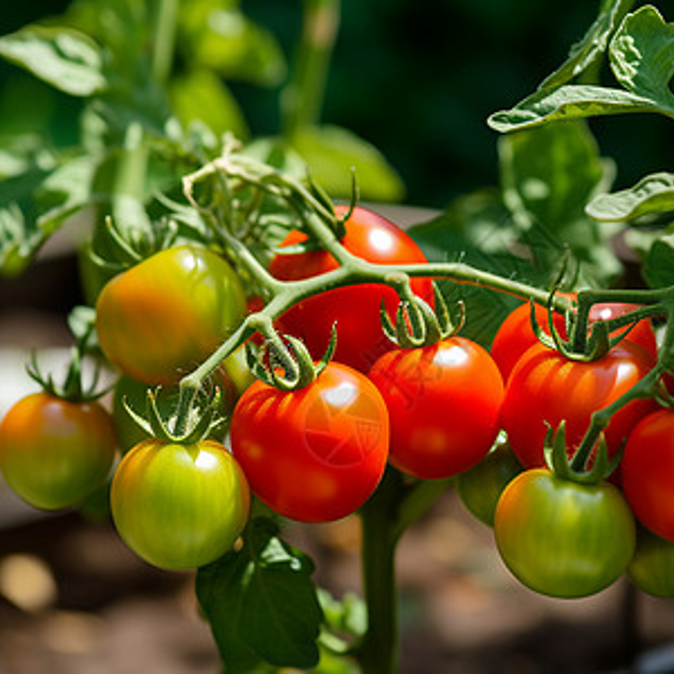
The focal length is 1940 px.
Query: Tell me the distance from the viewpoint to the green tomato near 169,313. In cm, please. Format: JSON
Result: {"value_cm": 59.5}
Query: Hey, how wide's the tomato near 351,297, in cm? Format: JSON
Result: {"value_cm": 4.8}
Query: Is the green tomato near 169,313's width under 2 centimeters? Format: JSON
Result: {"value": false}
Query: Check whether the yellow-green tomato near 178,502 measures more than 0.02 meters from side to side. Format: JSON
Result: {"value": true}
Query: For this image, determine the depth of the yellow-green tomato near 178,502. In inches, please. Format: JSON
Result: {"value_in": 22.0}
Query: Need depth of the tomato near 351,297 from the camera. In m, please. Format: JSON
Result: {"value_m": 0.607}
